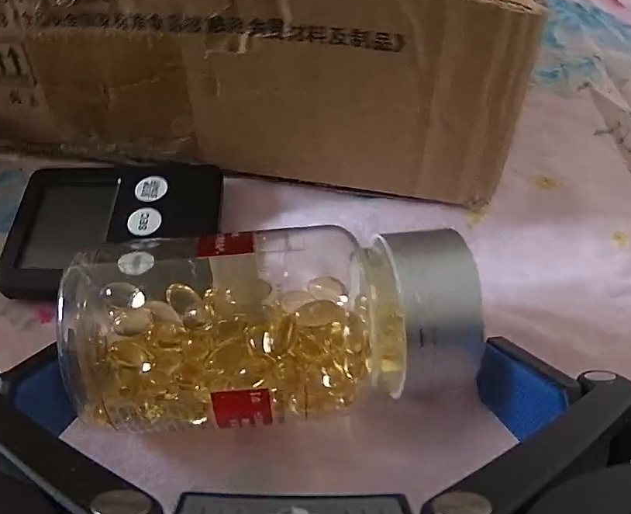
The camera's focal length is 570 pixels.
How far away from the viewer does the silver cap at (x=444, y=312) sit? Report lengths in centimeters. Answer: 11.2cm, roughly.
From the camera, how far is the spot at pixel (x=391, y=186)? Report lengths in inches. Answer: 7.1in, roughly.
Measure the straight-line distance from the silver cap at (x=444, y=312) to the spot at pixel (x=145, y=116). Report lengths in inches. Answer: Roughly 4.6in.
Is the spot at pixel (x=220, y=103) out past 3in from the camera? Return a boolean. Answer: True
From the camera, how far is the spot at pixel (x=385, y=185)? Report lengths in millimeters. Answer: Approximately 181mm.
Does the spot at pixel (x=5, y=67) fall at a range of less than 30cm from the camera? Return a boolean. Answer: True
